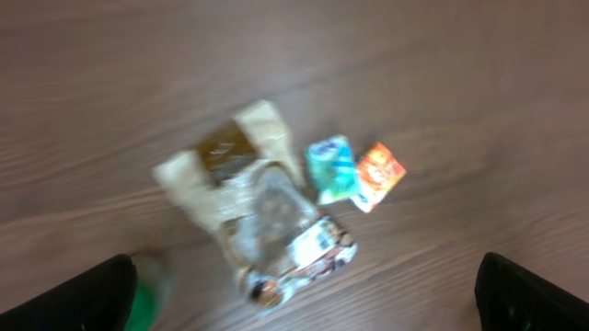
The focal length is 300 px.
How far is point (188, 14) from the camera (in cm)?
36.6
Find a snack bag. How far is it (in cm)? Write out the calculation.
Position in the image: (381, 171)
Edge pixels: (352, 200), (392, 156)
Apparent size = √((392 − 352)² + (200 − 156)²) = 59 px
Real size ≈ 7.8 cm
Depth = focal length × real size / apparent size = 300 × 7.8 / 59 = 39.7 cm
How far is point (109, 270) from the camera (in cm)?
8.2
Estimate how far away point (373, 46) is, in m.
0.40
